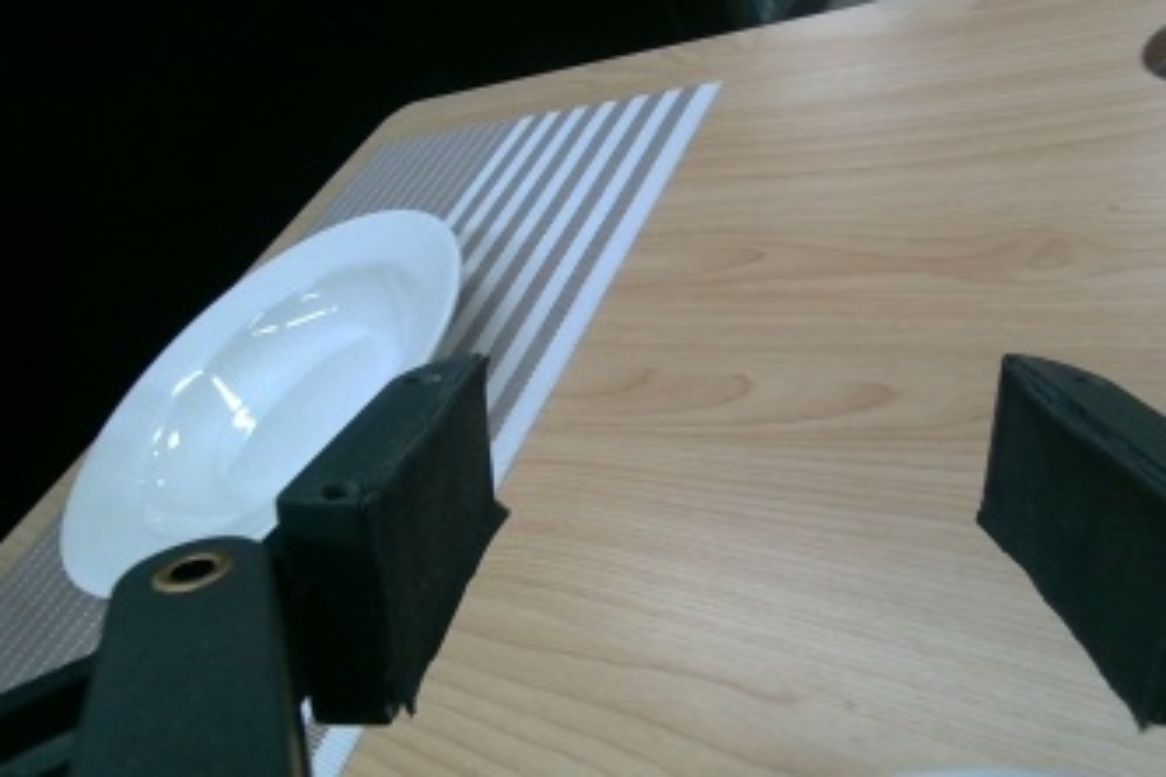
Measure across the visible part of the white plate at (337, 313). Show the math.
True size ≈ 20.7 cm
Edge pixels: (79, 586), (428, 213)
Apparent size = √((428 - 79)² + (586 - 213)²) = 511 px
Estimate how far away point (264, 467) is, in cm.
35.4
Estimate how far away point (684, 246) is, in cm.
32.7
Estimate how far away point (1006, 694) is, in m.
0.169
